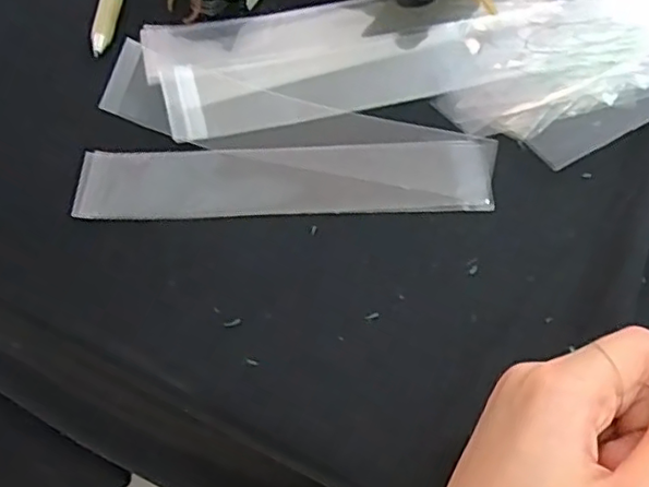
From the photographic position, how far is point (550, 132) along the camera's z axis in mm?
329

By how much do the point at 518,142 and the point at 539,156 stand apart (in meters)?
0.01

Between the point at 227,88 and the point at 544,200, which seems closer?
the point at 544,200

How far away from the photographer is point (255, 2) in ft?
1.33

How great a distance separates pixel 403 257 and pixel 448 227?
1.10 inches

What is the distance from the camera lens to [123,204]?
315 millimetres

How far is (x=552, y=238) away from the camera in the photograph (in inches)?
11.50

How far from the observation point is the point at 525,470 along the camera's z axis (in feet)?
0.60

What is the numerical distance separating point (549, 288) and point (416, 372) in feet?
0.23

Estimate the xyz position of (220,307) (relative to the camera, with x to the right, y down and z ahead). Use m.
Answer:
(-0.043, 0.028, 0.284)

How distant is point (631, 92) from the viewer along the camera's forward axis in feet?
1.12

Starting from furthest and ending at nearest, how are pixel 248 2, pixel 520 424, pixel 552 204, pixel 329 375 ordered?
1. pixel 248 2
2. pixel 552 204
3. pixel 329 375
4. pixel 520 424

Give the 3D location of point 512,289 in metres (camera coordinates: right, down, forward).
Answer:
(0.082, 0.020, 0.280)

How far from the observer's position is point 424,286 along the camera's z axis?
28.5cm

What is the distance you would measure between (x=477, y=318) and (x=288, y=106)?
151mm

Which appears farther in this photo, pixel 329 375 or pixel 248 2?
pixel 248 2

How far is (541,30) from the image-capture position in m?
0.36

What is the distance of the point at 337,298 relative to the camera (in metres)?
0.28

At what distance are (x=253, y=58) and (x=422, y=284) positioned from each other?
164mm

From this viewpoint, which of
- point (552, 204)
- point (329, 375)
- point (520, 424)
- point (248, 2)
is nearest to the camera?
point (520, 424)

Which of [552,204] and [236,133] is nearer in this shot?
[552,204]

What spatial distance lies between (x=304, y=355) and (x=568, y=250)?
0.410 feet

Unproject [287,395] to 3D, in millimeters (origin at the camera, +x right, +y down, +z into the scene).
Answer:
(-14, 60, 258)
